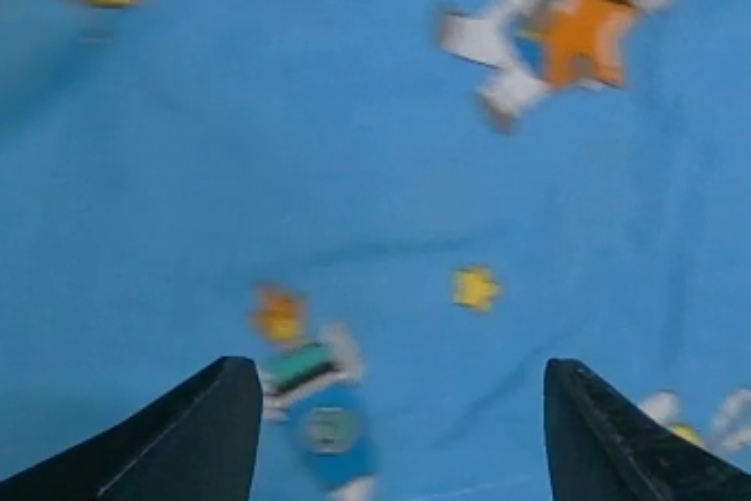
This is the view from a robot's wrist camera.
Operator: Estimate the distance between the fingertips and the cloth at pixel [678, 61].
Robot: Close to 14.3 cm.
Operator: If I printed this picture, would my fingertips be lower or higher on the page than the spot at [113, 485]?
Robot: In the picture, the fingertips appear higher than the spot at [113, 485].
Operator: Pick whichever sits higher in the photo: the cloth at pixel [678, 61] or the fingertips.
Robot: In the photo, the cloth at pixel [678, 61] appears higher than the fingertips.
